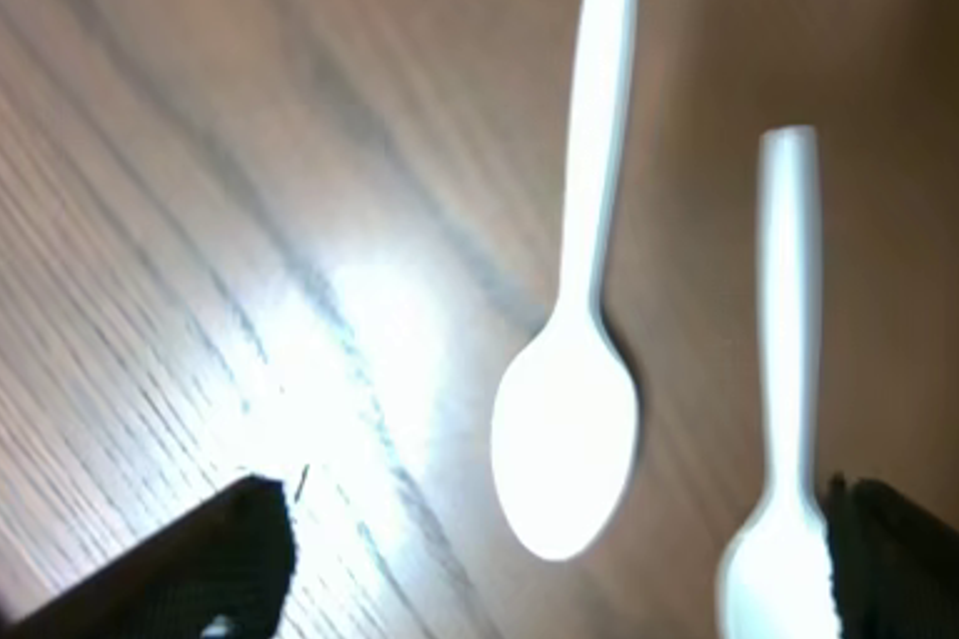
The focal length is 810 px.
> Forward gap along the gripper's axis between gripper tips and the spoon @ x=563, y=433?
110 mm
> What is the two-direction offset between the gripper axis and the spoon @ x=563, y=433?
right by 4 mm, down by 78 mm
